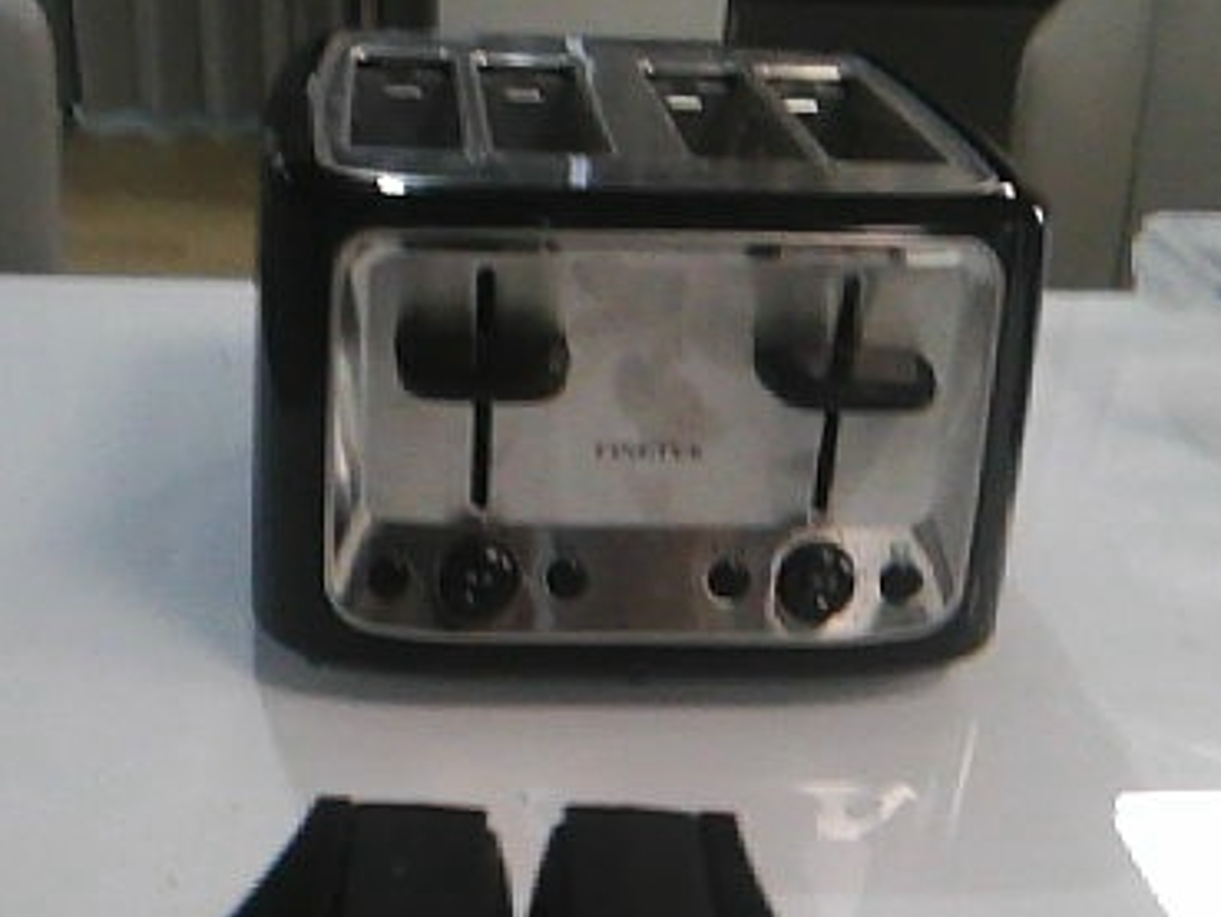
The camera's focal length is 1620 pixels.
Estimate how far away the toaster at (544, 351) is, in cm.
51.3
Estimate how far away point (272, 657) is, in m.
0.575
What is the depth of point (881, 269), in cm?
50.1
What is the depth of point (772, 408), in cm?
52.0
